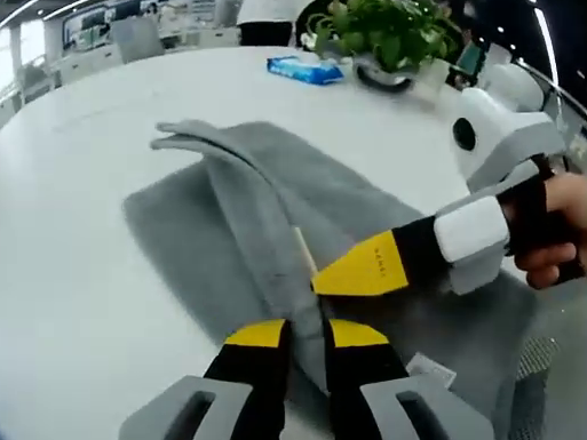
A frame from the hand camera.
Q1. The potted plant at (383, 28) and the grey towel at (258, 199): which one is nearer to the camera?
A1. Should be the grey towel.

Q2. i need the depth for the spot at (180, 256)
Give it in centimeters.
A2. Around 14.9 centimeters.

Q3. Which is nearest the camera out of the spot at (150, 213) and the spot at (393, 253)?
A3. That's the spot at (393, 253).

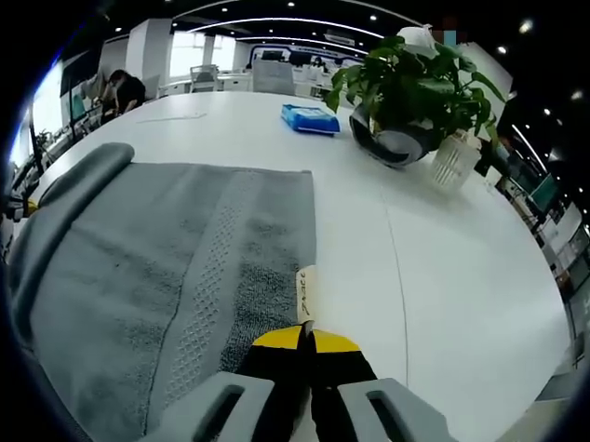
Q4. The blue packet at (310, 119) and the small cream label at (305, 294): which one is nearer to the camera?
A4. Should be the small cream label.

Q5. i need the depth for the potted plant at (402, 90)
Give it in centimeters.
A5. Around 23.6 centimeters.

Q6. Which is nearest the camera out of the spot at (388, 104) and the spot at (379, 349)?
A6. That's the spot at (379, 349).

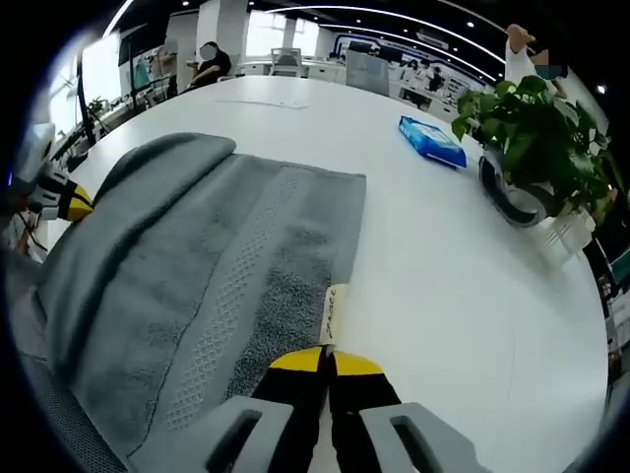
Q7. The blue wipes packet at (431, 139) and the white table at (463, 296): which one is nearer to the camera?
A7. Should be the white table.

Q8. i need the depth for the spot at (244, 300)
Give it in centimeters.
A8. Around 12.3 centimeters.

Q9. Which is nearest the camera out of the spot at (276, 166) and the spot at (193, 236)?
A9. That's the spot at (193, 236).

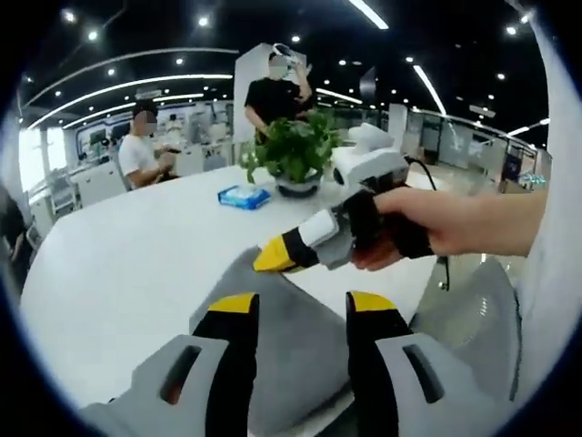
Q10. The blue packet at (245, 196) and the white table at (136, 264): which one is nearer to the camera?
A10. Should be the white table.

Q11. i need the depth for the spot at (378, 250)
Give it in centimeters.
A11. Around 17.9 centimeters.

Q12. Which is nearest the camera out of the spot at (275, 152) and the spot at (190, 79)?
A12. That's the spot at (275, 152).

